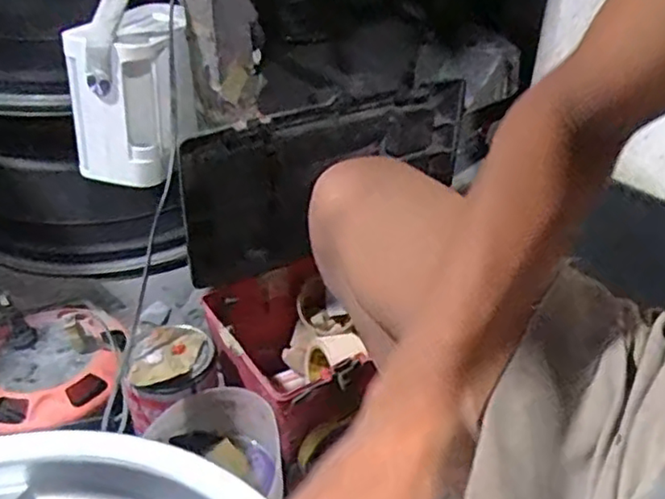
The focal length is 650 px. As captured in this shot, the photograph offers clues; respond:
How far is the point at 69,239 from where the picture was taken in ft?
3.340

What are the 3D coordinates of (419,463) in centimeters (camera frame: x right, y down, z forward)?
(4.8, 11.9, 36.0)

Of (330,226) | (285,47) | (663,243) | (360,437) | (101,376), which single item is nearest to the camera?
(360,437)

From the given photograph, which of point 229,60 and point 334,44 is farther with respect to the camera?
point 334,44

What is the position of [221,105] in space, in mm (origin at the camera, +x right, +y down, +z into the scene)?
(-124, -161, 722)

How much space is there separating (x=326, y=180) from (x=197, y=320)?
429 millimetres

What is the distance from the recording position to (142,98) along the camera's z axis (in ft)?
2.190

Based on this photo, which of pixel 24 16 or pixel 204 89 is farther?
pixel 24 16

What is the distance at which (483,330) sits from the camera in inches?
15.29

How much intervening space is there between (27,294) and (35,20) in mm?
416

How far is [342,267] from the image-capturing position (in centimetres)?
50.0

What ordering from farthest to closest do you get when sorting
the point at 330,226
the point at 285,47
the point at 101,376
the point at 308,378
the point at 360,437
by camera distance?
the point at 285,47 > the point at 308,378 > the point at 101,376 > the point at 330,226 > the point at 360,437

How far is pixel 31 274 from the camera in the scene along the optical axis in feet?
3.371

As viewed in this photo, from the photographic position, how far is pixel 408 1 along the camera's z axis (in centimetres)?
161.1

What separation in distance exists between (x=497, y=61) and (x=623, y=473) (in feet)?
3.366

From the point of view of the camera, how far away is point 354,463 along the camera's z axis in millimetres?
367

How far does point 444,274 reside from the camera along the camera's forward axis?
41.6 centimetres

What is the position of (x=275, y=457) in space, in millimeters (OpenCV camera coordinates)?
(-59, 216, 678)

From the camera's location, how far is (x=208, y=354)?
744mm

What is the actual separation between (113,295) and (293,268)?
35.7 cm

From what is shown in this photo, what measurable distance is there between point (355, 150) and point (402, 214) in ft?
1.291

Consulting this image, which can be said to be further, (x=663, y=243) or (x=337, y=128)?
(x=337, y=128)
